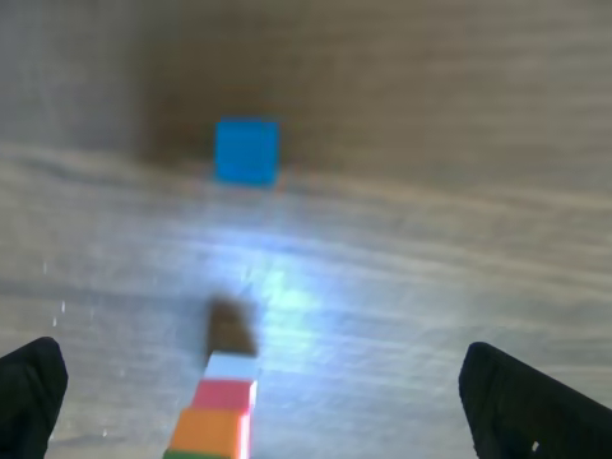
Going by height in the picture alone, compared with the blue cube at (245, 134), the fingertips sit lower.
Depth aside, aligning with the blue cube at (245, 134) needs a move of 0.9 cm left and 2.5 cm up.
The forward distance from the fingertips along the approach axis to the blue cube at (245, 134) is 11.0 cm.
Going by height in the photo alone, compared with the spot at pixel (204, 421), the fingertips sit higher.
